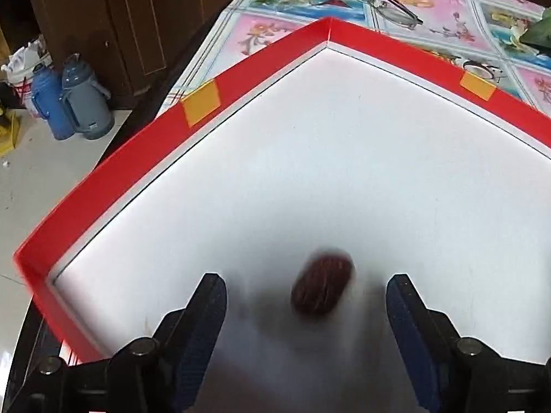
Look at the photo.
Since the dark red wrinkled date at (321,285) won't move, the red-rimmed tray at (200,103) must go to the right in the image to meet it.
Along the image's vertical axis, the red-rimmed tray at (200,103) is displaced from the dark red wrinkled date at (321,285) in this direction: up.
